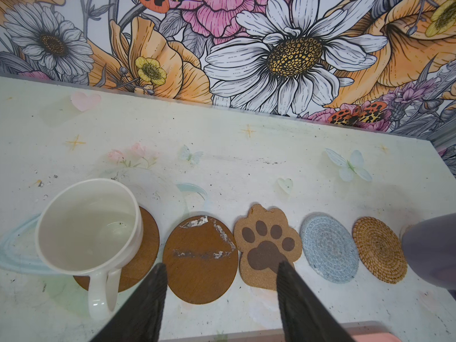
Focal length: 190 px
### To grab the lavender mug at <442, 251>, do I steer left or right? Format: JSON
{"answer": "right"}

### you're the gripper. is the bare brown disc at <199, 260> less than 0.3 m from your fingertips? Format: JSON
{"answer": true}

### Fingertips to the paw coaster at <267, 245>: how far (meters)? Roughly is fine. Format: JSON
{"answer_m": 0.23}

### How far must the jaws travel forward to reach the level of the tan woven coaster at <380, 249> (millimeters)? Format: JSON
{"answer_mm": 187}

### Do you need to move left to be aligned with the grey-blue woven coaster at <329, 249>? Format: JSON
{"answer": false}

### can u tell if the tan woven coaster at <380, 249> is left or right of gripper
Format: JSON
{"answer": "right"}

